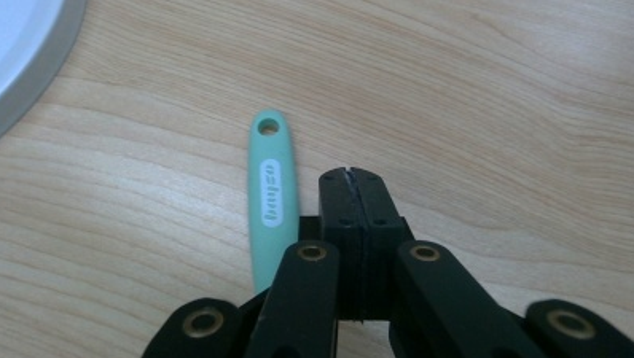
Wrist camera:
### Camera distance of the handle at <271, 191> in mm? Answer in a sentence.
The handle at <271, 191> lies at roughly 119 millimeters from the camera.

### At what distance from the camera does the point at <446, 31> appear in mm? Answer in a sentence.
In this image, the depth of the point at <446, 31> is roughly 155 millimeters.

### Which of the point at <118, 16> and the point at <633, 217> is the camera farther from? Answer in a sentence.
Measured from the camera, the farther of the point at <118, 16> and the point at <633, 217> is the point at <118, 16>.

